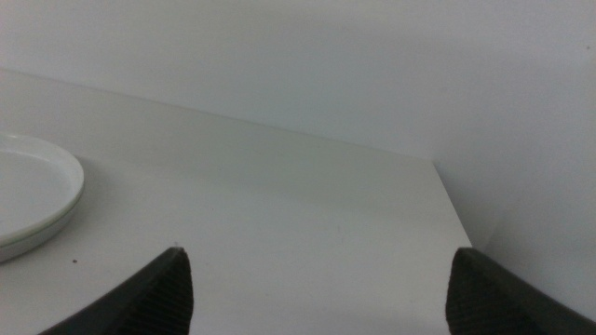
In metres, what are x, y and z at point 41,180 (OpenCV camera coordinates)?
(-0.246, 0.013, 0.405)

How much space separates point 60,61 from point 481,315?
0.694 m

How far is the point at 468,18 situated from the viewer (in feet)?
1.889

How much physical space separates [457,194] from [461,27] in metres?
0.276

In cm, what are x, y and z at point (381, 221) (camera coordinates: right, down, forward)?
(9.5, 6.3, 48.4)

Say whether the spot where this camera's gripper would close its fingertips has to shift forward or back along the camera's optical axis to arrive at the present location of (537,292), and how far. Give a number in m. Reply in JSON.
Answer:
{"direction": "back", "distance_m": 0.028}

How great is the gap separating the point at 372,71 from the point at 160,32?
309mm

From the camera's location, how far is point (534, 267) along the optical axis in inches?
24.39

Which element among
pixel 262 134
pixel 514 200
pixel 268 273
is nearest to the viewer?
pixel 268 273

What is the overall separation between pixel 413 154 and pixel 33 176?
0.518 meters

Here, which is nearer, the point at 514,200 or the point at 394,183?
the point at 394,183

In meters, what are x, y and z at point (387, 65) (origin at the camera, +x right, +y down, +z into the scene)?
(0.130, -0.146, 0.612)

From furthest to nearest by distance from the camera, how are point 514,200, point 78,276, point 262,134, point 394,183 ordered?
1. point 514,200
2. point 262,134
3. point 394,183
4. point 78,276

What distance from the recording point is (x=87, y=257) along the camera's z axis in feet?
1.095

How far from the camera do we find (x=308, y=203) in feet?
1.585

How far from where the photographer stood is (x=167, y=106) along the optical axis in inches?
25.08

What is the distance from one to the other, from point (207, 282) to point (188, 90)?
0.380 meters

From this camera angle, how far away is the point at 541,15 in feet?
1.864

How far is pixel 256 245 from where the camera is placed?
15.65 inches

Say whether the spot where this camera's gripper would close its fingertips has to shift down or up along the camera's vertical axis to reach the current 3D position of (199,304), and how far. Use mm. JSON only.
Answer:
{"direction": "down", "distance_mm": 74}

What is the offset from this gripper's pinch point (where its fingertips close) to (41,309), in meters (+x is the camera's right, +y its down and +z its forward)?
(-0.181, 0.066, 0.169)

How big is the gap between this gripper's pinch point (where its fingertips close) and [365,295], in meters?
0.269

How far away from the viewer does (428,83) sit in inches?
24.48

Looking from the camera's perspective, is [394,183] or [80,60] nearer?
[394,183]

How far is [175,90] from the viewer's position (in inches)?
25.43

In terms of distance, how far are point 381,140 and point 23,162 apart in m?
0.477
